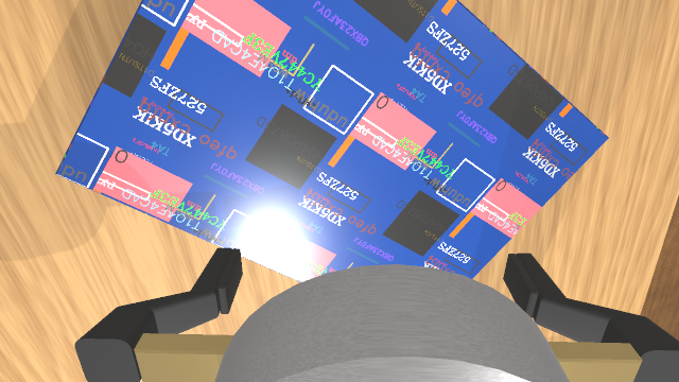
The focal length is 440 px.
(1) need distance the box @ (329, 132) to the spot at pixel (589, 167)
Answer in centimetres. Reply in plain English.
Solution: Just about 21.4 cm.
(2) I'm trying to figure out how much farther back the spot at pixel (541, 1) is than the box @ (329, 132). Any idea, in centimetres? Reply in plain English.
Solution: Estimated 4.2 cm.
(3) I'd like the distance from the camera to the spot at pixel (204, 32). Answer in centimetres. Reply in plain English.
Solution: Its depth is about 18.0 cm.
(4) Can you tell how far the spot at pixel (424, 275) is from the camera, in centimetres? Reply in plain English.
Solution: Looks like 8.1 cm.
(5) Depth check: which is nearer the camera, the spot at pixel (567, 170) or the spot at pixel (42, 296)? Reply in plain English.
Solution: Should be the spot at pixel (567, 170).
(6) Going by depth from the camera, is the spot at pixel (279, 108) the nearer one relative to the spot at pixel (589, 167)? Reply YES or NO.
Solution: YES
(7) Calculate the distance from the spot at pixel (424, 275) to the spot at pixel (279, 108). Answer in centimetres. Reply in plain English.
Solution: I get 13.9 cm.
